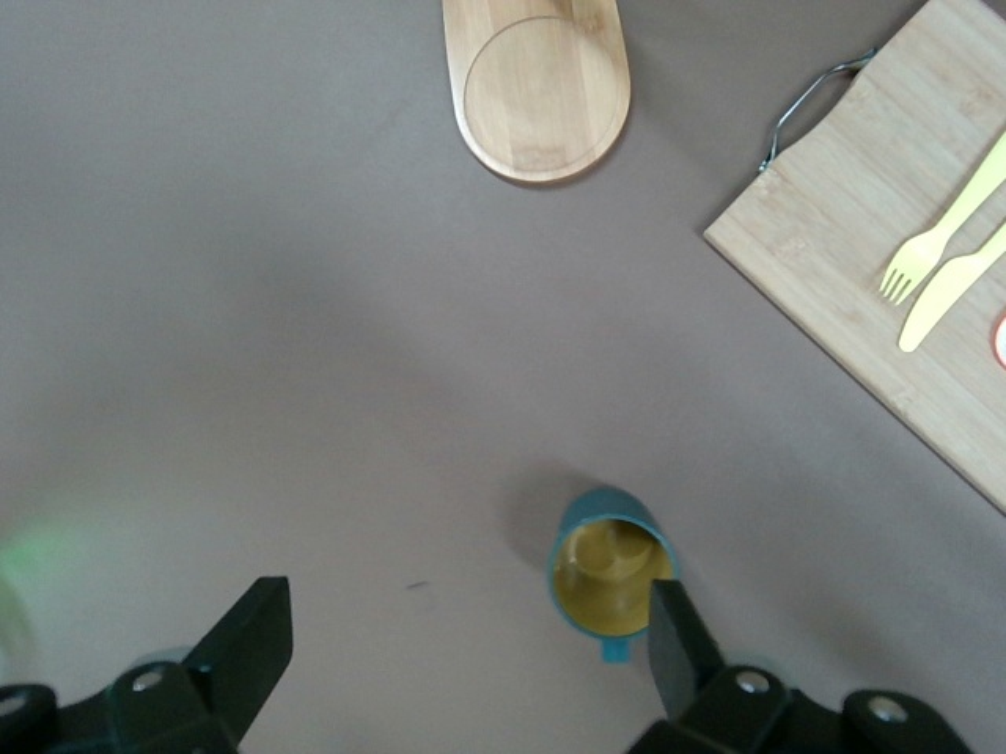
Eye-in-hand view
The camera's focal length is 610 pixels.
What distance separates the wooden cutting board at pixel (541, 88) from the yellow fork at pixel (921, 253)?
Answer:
12.0 inches
